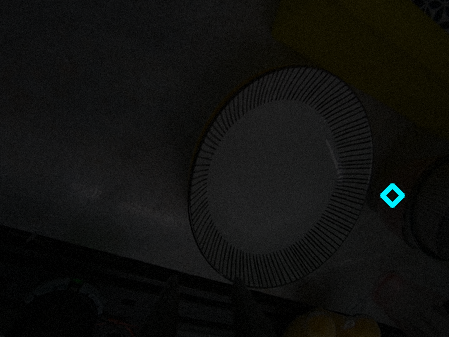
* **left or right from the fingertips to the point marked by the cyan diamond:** right
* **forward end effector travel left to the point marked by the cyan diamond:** 137 mm
